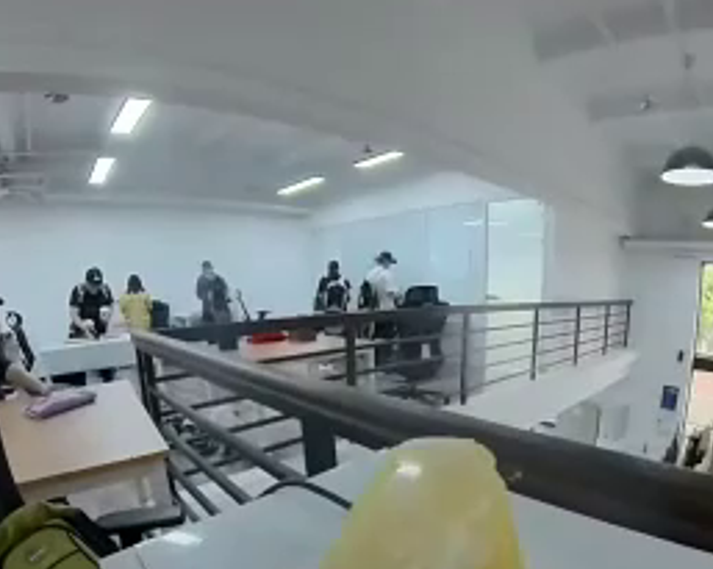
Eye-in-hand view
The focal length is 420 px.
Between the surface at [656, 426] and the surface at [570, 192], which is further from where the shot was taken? the surface at [656, 426]
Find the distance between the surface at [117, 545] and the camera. 0.86 metres
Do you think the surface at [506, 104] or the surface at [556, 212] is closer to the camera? the surface at [506, 104]
